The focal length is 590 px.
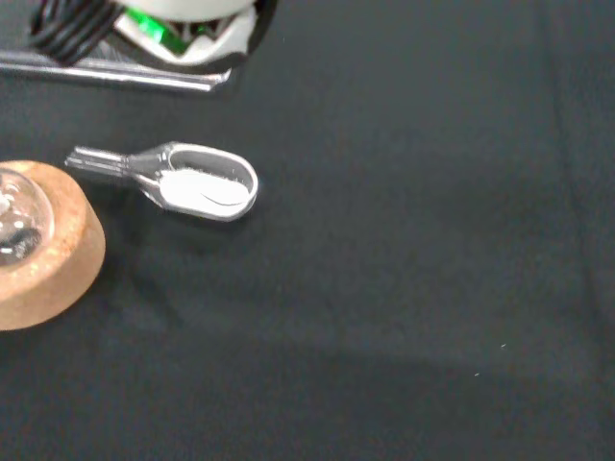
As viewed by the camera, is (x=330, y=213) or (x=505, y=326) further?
(x=330, y=213)

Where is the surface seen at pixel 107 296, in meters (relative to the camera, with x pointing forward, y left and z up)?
(0.277, 0.095, -0.031)

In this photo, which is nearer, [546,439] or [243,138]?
[546,439]

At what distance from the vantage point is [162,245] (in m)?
0.29

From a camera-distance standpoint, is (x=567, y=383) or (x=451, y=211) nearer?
(x=567, y=383)

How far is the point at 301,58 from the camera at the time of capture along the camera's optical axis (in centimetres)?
37.1

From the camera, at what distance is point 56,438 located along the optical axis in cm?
24.1

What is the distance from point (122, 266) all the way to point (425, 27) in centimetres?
24.7

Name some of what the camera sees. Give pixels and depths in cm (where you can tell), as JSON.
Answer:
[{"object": "cork ring", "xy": [43, 254]}, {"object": "weighing funnel", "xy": [187, 183], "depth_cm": 30.3}]

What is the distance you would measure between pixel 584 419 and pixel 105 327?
211 millimetres

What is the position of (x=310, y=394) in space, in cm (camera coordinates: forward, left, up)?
(25.2, 0.0, -7.0)

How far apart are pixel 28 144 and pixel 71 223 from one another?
0.304 feet

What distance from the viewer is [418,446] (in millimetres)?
240

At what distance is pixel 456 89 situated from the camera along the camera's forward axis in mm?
356

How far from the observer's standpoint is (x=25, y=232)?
0.26 m

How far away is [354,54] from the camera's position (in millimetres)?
373

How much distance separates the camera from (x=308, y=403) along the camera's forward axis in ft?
0.82

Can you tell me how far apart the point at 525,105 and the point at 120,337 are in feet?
0.85
